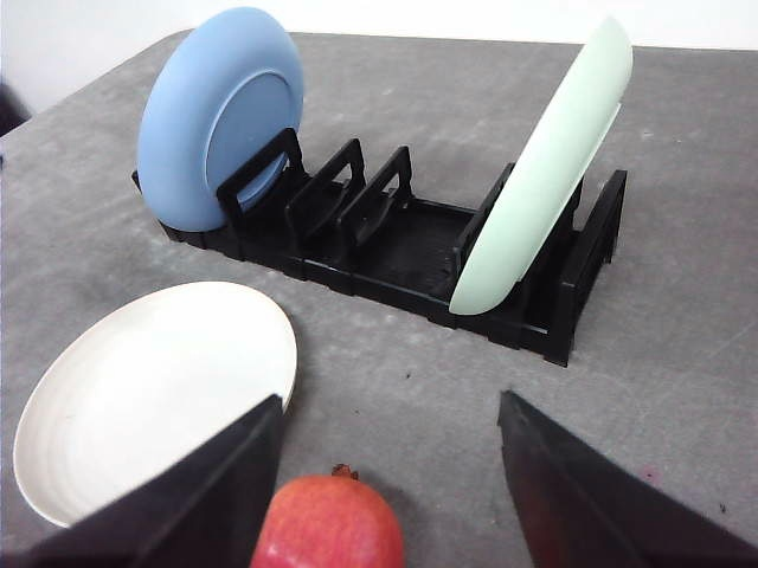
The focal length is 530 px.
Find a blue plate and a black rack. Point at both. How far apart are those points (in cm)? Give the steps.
Blue plate: at (227, 89), depth ≈ 39.8 cm
Black rack: at (372, 241), depth ≈ 45.7 cm
Gap across the image ≈ 15.1 cm
Depth gap = 45.7 - 39.8 = 5.9 cm
Distance = sqrt(gap across the image^2 + depth gap^2) = sqrt(15.1^2 + 5.9^2) = 16.2 cm
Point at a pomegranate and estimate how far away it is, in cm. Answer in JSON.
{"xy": [327, 521], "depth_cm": 24.4}
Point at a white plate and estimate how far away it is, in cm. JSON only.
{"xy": [180, 361], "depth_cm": 42.5}
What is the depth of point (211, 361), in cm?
41.8
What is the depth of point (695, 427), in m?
0.32
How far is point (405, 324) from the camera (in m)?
0.41
